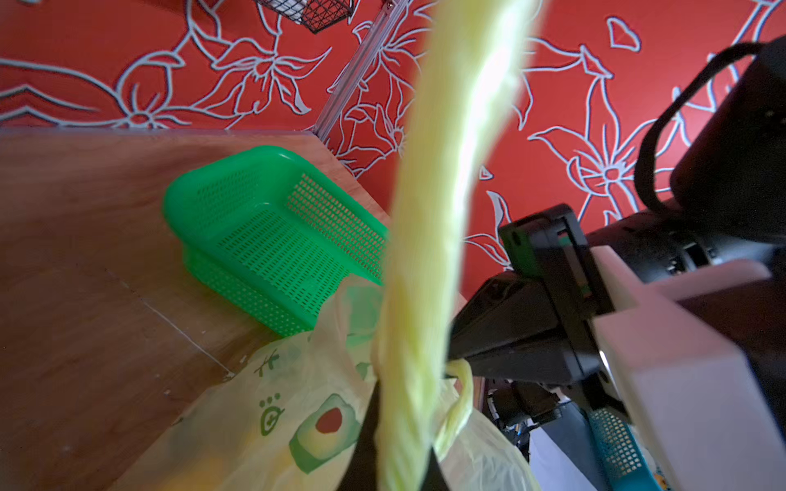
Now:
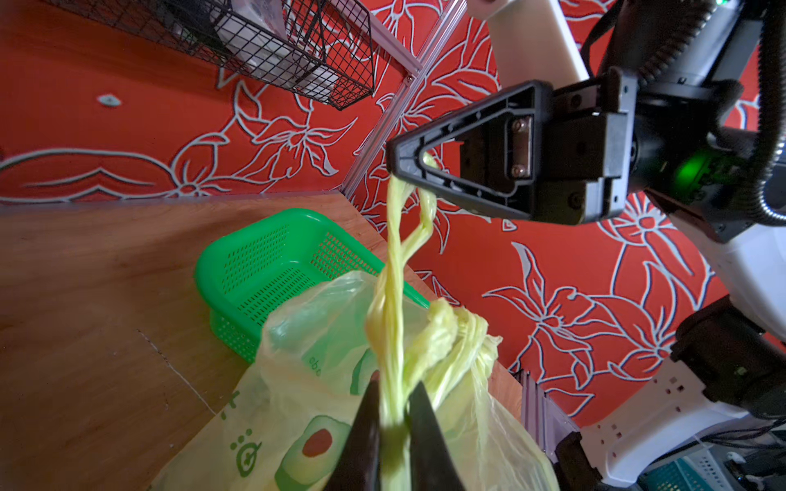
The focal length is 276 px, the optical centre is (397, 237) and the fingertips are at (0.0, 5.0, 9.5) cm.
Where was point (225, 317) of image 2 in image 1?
[203, 255]
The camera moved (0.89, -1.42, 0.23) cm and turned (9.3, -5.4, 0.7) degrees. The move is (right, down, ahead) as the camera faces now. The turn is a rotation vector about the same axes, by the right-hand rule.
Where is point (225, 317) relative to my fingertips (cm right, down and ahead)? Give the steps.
Same point in image 1: (203, 255)
Lens distortion: small, but non-square pixels can throw off triangulation
Estimated depth: about 28.4 cm
Right of the camera: about -17.8 cm
Down from the camera: about 7.8 cm
From the fingertips = (right, down, depth) - fingertips = (-17.8, 7.8, 28.4) - (0.0, 5.0, 9.5) = (-17.8, 2.8, 18.9) cm
Between the fingers? no
